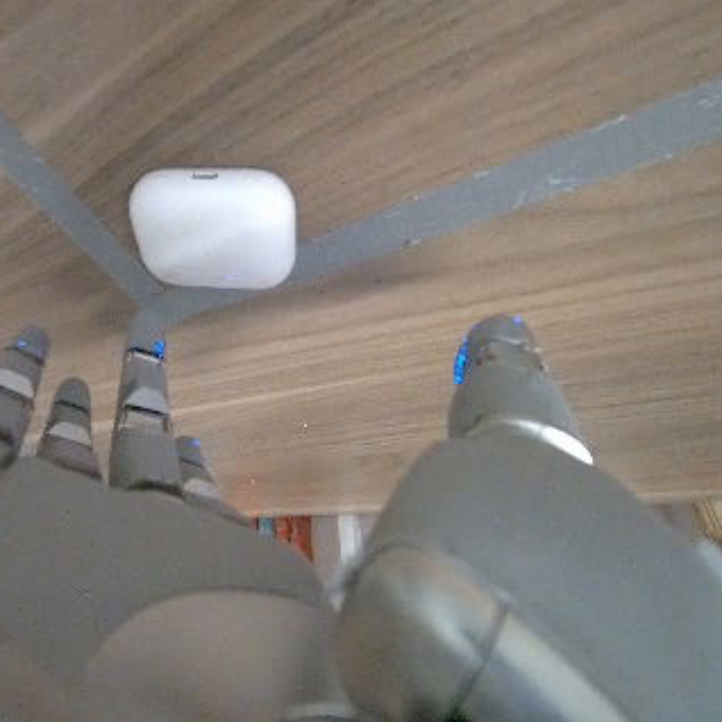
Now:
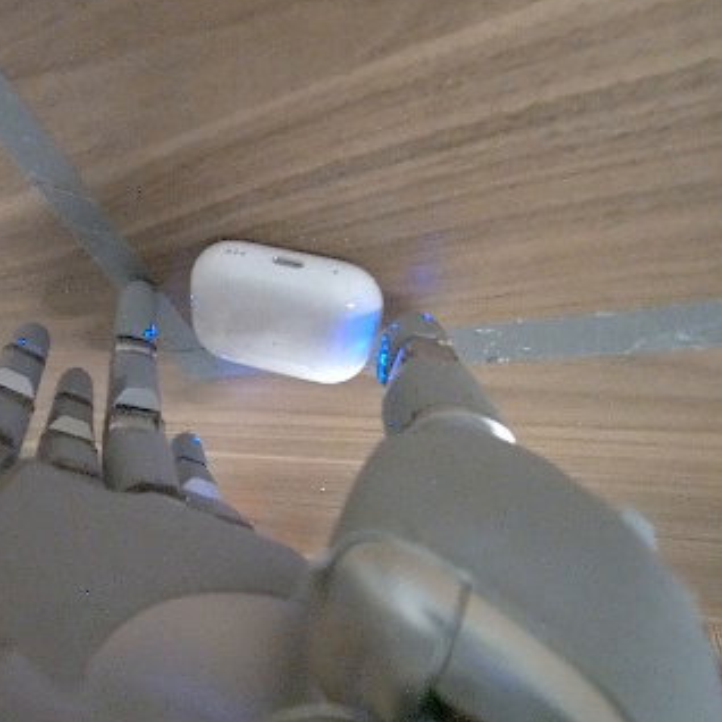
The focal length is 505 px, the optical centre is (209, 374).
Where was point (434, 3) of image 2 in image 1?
out of view
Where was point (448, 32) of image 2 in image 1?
out of view
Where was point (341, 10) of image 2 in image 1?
out of view
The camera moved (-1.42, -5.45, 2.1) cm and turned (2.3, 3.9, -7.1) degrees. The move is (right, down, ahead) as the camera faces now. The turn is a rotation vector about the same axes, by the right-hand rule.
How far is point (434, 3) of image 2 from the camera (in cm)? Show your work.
In image 1: out of view, so can't triangulate
Depth by eye ≈ 8.0 cm
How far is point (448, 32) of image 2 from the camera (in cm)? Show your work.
In image 1: out of view, so can't triangulate
Depth by eye ≈ 8.2 cm
